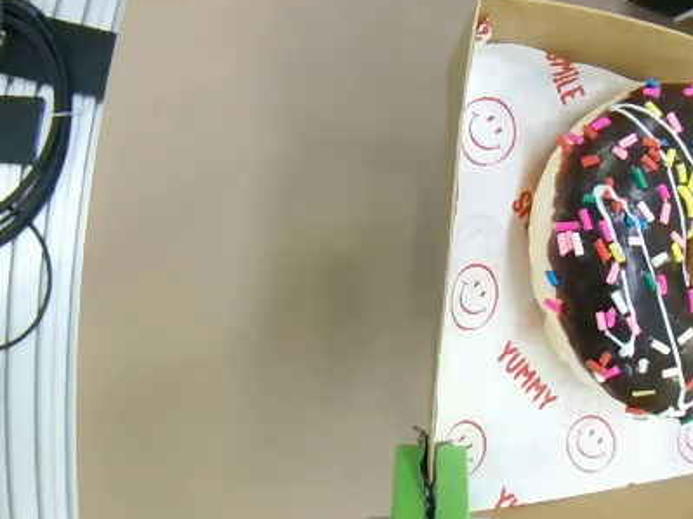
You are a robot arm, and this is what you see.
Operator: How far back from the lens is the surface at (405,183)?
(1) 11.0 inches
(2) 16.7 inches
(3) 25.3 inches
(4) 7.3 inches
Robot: 2
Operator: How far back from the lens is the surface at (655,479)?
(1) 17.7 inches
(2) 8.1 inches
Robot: 2
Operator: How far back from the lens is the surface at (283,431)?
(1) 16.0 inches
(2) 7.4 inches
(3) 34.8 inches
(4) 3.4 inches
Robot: 1
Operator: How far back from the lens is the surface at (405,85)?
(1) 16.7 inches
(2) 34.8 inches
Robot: 1
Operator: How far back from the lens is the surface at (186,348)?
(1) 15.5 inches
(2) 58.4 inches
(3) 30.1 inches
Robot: 1
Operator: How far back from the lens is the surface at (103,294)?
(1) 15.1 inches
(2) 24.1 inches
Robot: 1
